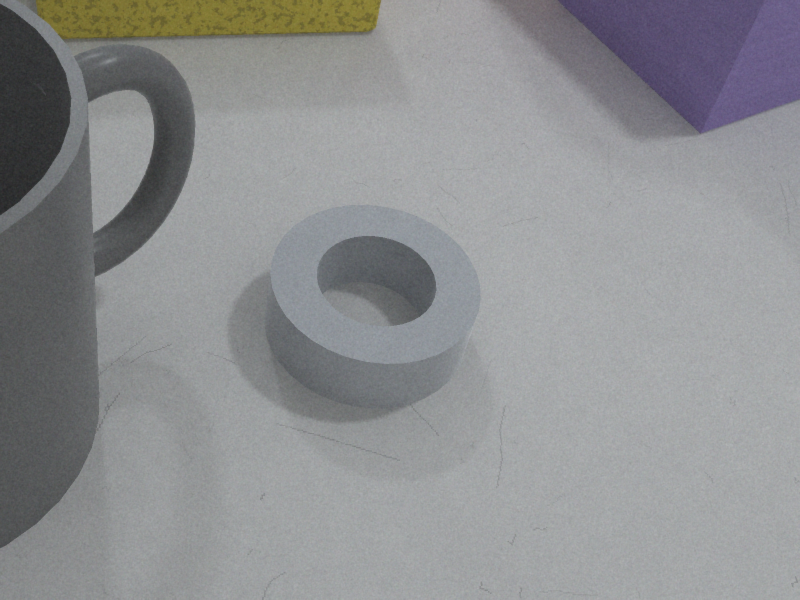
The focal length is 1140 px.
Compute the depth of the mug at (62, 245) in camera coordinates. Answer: 211 mm
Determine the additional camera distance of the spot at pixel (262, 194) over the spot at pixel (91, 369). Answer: 85 mm
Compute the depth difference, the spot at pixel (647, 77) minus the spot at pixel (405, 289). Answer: 89 mm
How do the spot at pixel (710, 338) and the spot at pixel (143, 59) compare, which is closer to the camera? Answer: the spot at pixel (143, 59)
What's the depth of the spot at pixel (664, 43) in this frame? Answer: 399 mm
